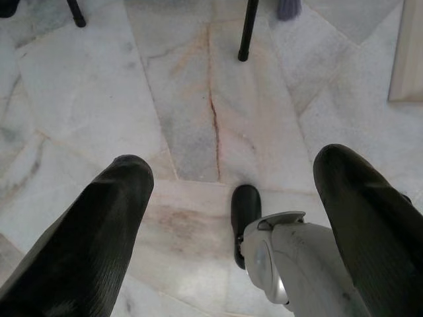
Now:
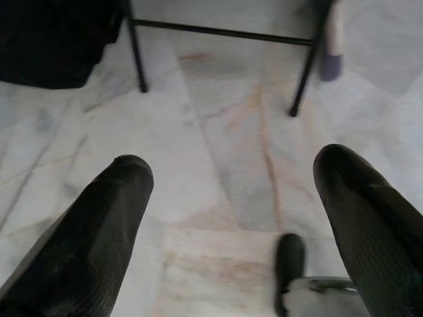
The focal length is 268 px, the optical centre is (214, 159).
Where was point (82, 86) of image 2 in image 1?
[11, 15]
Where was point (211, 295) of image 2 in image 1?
[150, 240]
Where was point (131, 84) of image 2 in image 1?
[67, 15]
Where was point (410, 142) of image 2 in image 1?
[363, 94]
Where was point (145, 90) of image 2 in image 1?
[82, 25]
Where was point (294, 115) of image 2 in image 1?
[244, 59]
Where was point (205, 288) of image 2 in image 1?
[145, 233]
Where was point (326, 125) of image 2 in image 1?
[278, 72]
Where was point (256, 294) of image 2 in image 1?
[193, 239]
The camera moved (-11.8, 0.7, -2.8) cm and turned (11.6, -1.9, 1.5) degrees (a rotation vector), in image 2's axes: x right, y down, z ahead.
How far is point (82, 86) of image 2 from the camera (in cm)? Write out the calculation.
Match in image 1: (11, 15)
Lens distortion: small
Without the rotation = (11, 15) rotated by (-11.6, 1.9, -1.5) degrees = (37, 86)
Disparity in x = 37 - 82 = -45 px
Pixels from centre = 37 - 214 = -177 px
Depth = (focal length * move right - pixels from centre * move ahead) / disparity = (268 * (-11.8) - (-177) * (-2.8)) / (-45) = (-3162.4 - 495.6) / (-45) = -3658 / (-45) = 81.3 cm
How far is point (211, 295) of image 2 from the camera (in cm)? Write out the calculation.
Match in image 1: (150, 240)
Lens distortion: small
Without the rotation = (150, 240) rotated by (-11.6, 1.9, -1.5) degrees = (157, 305)
Disparity in x = 157 - 211 = -54 px
Pixels from centre = 157 - 214 = -57 px
Depth = (focal length * move right - pixels from centre * move ahead) / disparity = (268 * (-11.8) - (-57) * (-2.8)) / (-54) = (-3162.4 - 159.6) / (-54) = -3322 / (-54) = 61.5 cm
